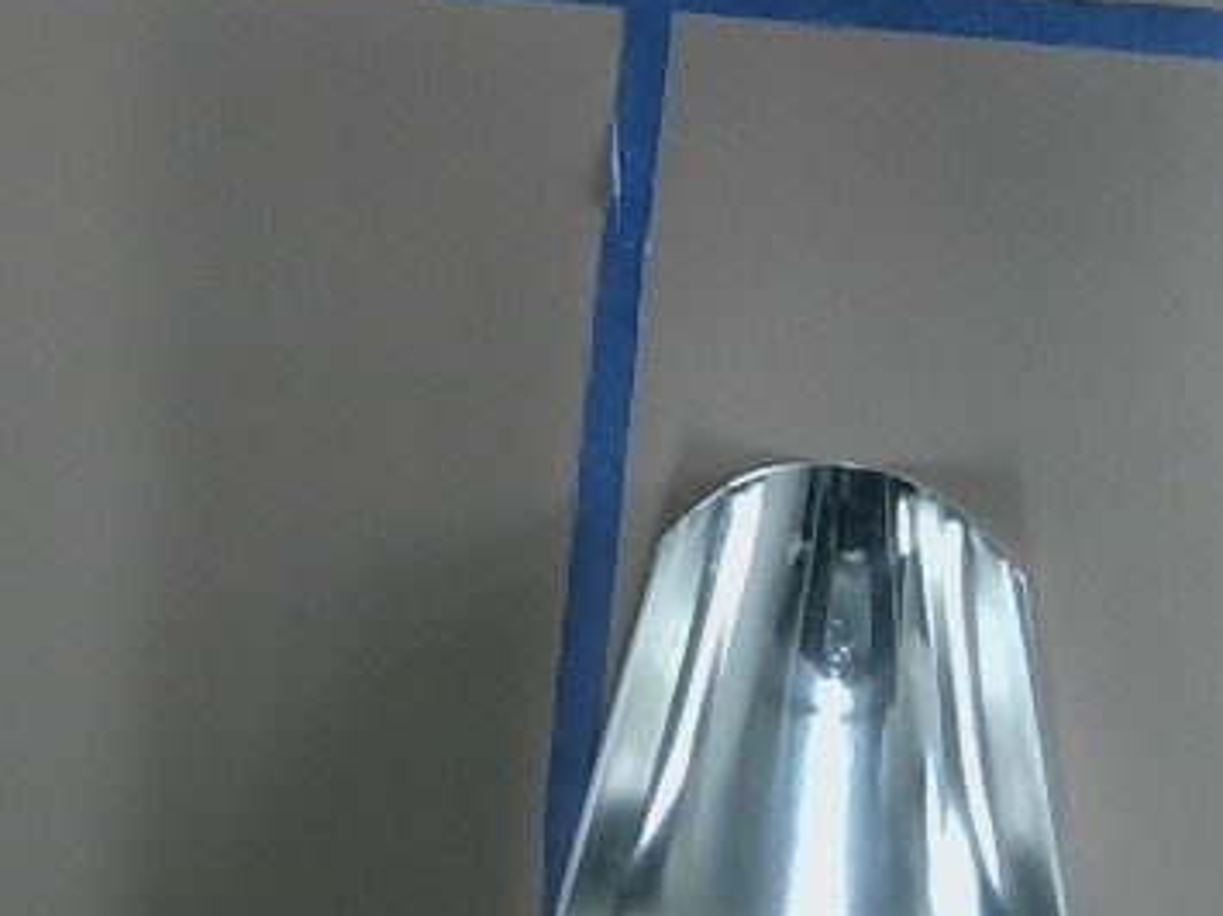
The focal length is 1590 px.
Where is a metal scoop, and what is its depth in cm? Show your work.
Position in the image: (818, 783)
Opposite edges: (597, 761), (1049, 761)
Apparent size = 1049 - 597 = 452 px
True size: about 8.7 cm
Depth = focal length * true size / apparent size = 1590 * 8.7 / 452 = 30.6 cm
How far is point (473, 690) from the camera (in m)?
0.33
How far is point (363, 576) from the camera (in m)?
0.33
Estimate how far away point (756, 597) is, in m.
0.31
